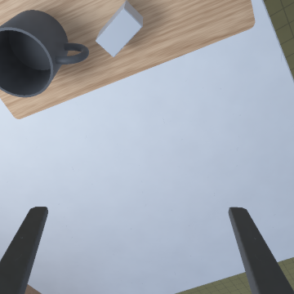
**Question:** How much is the distance from the mug at (25, 55) to point (50, 45)? No need to be exact.
**Answer:** 10 cm.

**Question:** Please determine whether the block at (120, 28) is closer to the camera than point (157, 166). Return a boolean.
**Answer:** True

**Question:** Tell me how far into the scene point (193, 134) sits, measured from the camera. No need to be exact.
**Answer:** 53 cm.

**Question:** Find the distance between point (55, 166) and point (193, 134). No need to be exact.
**Answer:** 26 cm.

**Question:** Is the camera closer to point (193, 260) than to the mug at (25, 55)? Return a boolean.
**Answer:** False

